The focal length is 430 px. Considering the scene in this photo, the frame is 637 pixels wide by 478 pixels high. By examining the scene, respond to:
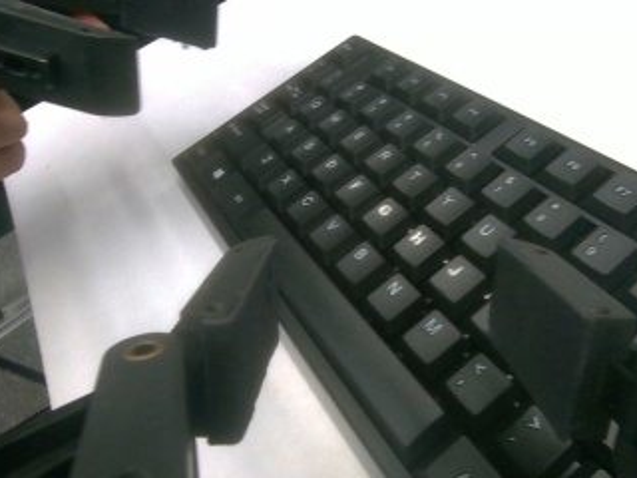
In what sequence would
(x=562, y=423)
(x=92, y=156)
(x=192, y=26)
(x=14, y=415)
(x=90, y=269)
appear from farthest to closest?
(x=14, y=415)
(x=92, y=156)
(x=90, y=269)
(x=192, y=26)
(x=562, y=423)

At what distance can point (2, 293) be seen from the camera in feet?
4.095

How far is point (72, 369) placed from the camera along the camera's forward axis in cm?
19.2

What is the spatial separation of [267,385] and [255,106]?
0.478ft

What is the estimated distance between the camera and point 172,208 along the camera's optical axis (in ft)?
0.773

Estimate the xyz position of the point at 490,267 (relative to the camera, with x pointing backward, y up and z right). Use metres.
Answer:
(-0.137, -0.009, 0.056)

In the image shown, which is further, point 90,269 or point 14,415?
point 14,415

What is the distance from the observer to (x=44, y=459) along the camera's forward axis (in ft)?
0.194

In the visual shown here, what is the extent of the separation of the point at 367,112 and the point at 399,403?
0.131 meters

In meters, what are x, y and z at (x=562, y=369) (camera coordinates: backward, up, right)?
(-0.070, -0.022, 0.041)

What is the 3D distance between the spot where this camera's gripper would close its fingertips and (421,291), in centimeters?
4.1

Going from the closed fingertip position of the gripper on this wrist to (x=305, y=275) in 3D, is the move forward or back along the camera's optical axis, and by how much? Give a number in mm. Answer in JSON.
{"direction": "forward", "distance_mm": 49}

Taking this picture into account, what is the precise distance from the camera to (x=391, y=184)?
17.1 centimetres

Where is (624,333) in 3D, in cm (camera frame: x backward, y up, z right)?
(-6.4, -1.5, 4.8)

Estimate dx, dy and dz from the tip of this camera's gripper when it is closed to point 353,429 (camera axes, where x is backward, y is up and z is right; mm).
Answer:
(-16, -50, -6)

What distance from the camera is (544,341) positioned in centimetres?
7.5

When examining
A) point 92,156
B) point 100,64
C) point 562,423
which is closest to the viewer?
point 562,423

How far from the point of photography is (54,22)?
0.115 meters

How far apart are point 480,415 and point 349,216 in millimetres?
87

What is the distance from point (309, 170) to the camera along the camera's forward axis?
0.195 metres

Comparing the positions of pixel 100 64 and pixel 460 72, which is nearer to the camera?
pixel 100 64

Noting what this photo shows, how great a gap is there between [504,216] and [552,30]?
15.0 cm

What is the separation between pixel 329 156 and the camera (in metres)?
0.196

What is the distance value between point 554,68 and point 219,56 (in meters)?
0.226

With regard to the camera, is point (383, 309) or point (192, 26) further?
point (192, 26)

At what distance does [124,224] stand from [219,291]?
18.5 cm

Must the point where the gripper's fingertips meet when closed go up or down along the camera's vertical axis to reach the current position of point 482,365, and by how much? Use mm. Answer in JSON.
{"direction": "down", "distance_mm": 29}
